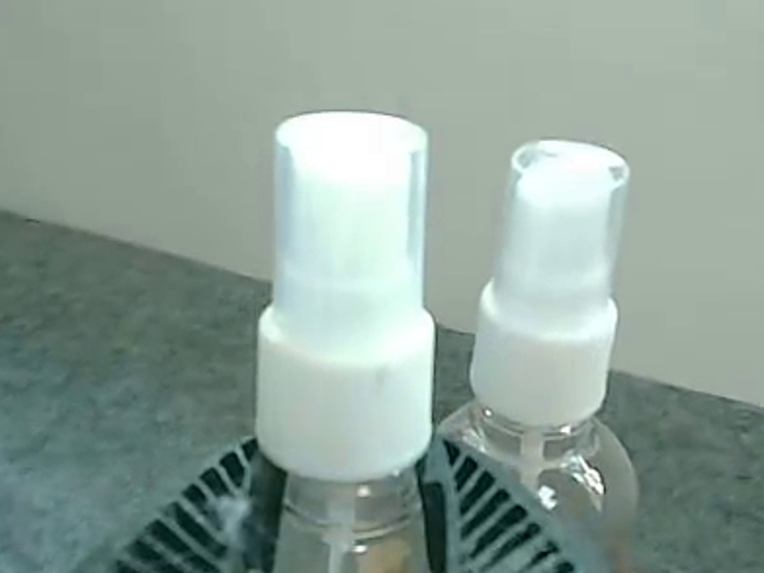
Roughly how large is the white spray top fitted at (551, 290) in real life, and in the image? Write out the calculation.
Actual size ≈ 4.5 cm
Opposite edges: (533, 426), (572, 141)
Size in the image = √((572 − 533)² + (426 − 141)²) = 288 px
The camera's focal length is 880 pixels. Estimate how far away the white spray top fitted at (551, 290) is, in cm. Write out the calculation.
Distance = focal length × actual size / size in the image = 880 × 4.5 / 288 = 13.8 cm
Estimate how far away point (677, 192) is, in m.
0.33
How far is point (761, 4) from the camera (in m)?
0.29
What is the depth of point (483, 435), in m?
0.14
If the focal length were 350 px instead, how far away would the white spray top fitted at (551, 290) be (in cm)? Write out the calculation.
Distance = focal length × actual size / size in the image = 350 × 4.5 / 288 = 5.5 cm
